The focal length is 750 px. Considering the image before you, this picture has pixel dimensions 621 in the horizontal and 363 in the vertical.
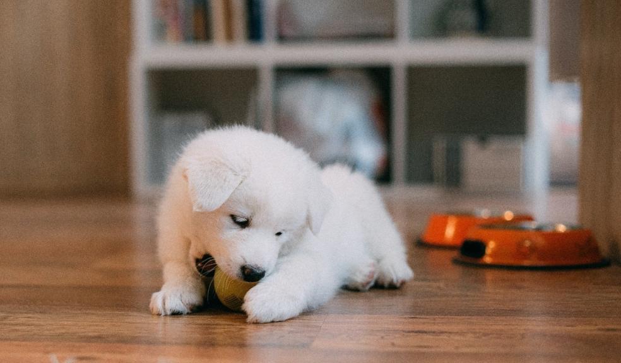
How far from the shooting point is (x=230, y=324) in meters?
1.29

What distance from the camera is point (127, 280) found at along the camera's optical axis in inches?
69.9

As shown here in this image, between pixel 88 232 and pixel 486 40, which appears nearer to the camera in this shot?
pixel 88 232

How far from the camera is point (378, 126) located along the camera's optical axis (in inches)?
178

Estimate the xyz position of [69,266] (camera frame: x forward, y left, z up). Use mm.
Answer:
(2006, 641, -226)

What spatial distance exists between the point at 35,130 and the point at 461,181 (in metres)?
2.83

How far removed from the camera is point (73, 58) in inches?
199

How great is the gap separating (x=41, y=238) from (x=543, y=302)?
71.1 inches

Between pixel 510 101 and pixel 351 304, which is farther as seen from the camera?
pixel 510 101

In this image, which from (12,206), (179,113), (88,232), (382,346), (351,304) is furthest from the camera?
(179,113)

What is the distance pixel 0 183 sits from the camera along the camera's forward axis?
16.7 ft

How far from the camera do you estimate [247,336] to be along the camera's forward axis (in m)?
1.18

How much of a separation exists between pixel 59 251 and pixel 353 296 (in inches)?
45.0

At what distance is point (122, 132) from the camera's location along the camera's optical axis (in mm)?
5156

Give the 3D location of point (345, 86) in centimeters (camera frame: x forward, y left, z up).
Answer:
(454, -21, 57)

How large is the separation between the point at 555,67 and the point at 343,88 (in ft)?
7.68

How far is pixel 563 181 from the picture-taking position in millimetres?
4871

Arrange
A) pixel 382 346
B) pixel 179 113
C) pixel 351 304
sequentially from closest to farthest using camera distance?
pixel 382 346, pixel 351 304, pixel 179 113

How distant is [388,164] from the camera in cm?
449

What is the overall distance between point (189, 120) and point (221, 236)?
11.3 feet

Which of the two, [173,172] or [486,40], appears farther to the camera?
[486,40]

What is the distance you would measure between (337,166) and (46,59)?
143 inches

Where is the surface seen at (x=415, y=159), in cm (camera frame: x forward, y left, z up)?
(466, -65, 13)
